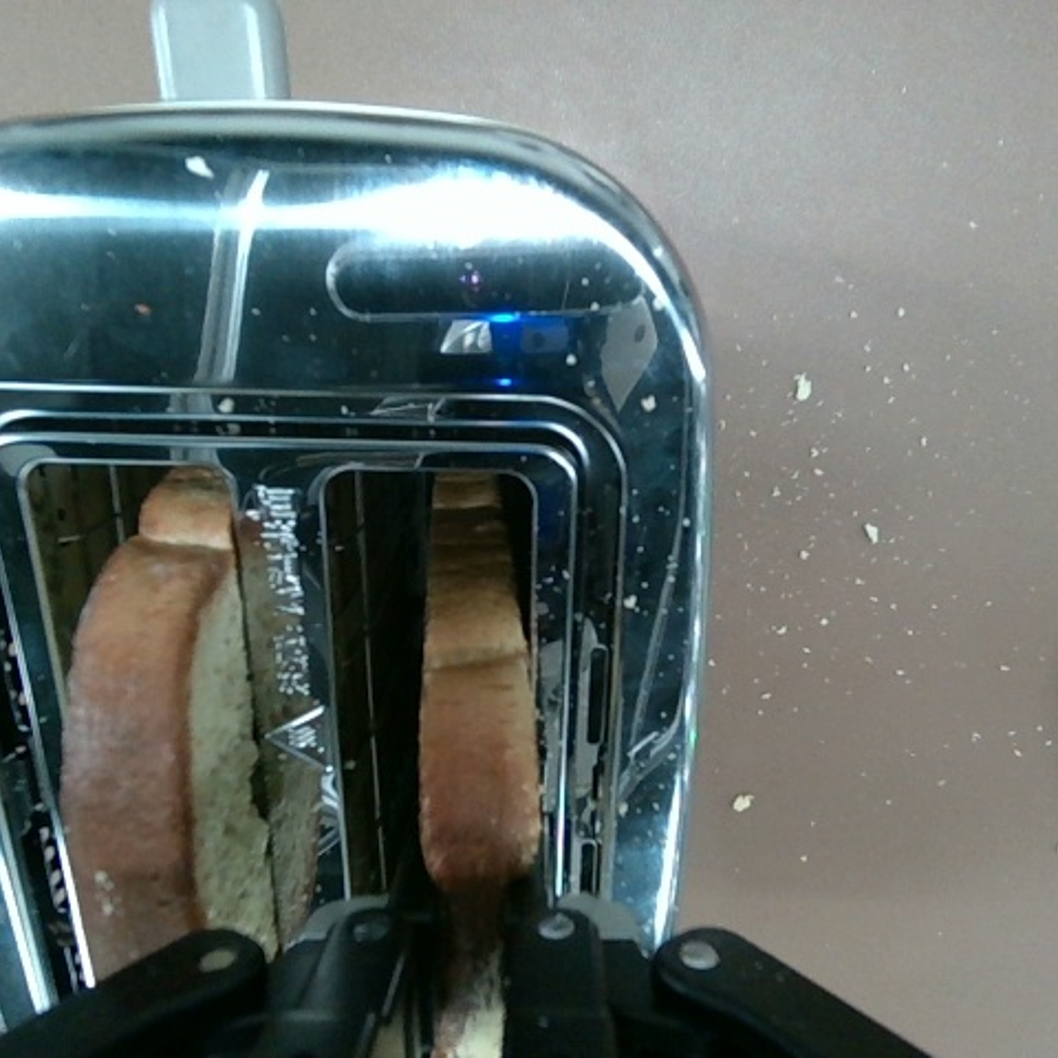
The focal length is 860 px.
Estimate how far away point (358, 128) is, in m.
0.130
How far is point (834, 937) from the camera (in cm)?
41.0
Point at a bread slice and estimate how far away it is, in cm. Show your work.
Location: (479, 728)
Endpoints: (419, 765), (538, 765)
Size in pixels = 538 - 419 = 119 px
True size ≈ 1.8 cm
Distance = focal length × true size / size in pixels = 860 × 1.8 / 119 = 13.0 cm
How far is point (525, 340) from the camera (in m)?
0.135
